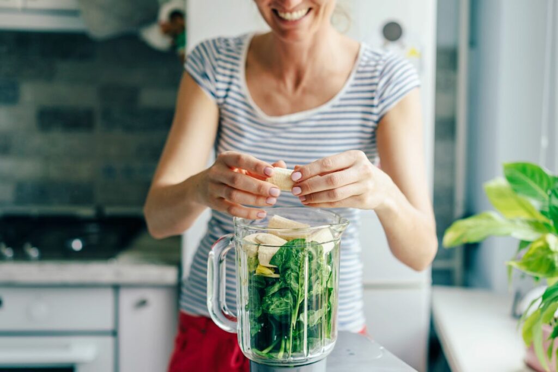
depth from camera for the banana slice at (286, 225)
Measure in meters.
around 1.26 m
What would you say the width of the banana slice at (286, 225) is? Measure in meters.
around 0.03 m
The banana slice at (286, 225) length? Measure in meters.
around 0.05 m
